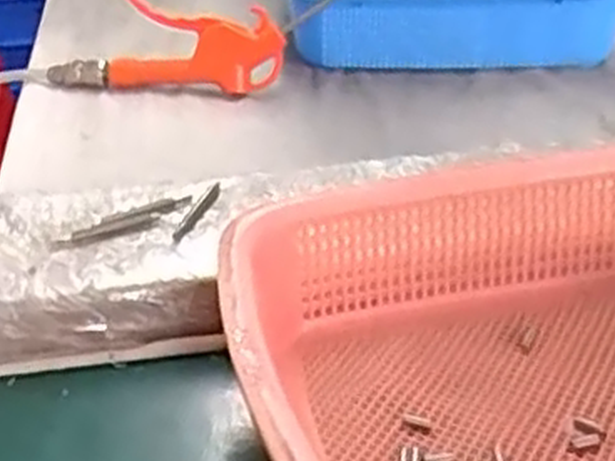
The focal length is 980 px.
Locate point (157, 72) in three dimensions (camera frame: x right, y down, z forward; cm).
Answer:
(-11.7, -12.4, 75.5)

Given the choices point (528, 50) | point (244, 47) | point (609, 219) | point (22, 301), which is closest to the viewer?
point (22, 301)

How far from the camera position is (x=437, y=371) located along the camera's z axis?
0.495 meters

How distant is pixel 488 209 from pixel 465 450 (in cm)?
12.6

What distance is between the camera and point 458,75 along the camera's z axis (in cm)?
79.2

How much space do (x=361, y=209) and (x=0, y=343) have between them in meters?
0.195

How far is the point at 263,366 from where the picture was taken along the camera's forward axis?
15.33 inches

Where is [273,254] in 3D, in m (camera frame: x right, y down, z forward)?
(-0.017, 0.012, 0.487)

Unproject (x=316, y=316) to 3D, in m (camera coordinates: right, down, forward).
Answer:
(0.004, 0.044, 0.512)

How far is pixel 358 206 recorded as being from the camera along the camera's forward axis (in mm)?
497

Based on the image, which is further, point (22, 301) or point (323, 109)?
point (323, 109)

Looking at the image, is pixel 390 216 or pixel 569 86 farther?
pixel 569 86

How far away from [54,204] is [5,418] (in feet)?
0.452

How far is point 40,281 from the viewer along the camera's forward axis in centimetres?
49.2

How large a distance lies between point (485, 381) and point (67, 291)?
0.686 feet

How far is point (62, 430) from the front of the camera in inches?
18.13

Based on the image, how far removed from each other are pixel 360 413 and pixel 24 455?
0.154m

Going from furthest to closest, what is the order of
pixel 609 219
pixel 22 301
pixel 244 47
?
pixel 244 47
pixel 609 219
pixel 22 301

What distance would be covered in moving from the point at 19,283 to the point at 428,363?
20.9cm

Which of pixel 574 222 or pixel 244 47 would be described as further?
pixel 244 47

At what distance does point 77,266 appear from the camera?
1.652ft

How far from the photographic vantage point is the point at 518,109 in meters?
0.761

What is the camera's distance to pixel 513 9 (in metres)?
0.769
